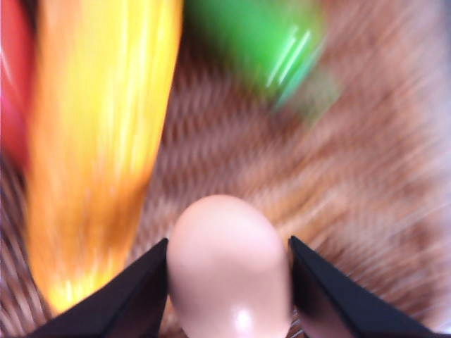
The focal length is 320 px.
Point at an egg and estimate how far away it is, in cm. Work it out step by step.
Position in the image: (229, 269)
Edges: (168, 266), (288, 266)
Apparent size = 288 − 168 = 120 px
True size ≈ 4.0 cm
Depth = focal length × true size ÷ apparent size = 320 × 4.0 ÷ 120 = 10.7 cm
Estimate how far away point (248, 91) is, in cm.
17.1
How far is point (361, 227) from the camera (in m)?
0.194
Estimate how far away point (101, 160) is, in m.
0.118
